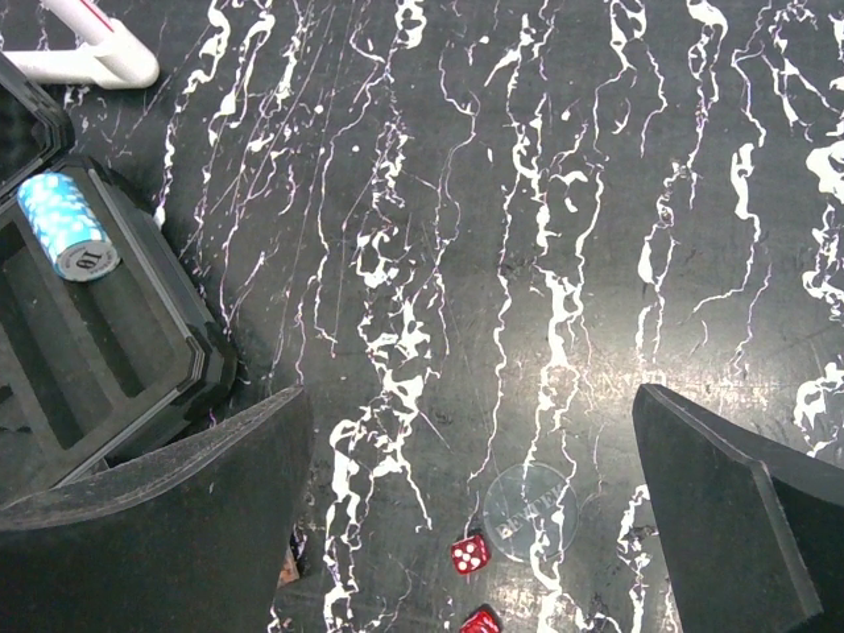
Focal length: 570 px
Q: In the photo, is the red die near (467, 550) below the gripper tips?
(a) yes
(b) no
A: (a)
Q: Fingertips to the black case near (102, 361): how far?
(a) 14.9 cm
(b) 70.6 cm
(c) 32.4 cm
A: (c)
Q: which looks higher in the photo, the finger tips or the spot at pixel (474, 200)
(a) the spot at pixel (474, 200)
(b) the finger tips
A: (a)
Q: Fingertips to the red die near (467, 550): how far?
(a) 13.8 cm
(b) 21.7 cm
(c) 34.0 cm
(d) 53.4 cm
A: (b)
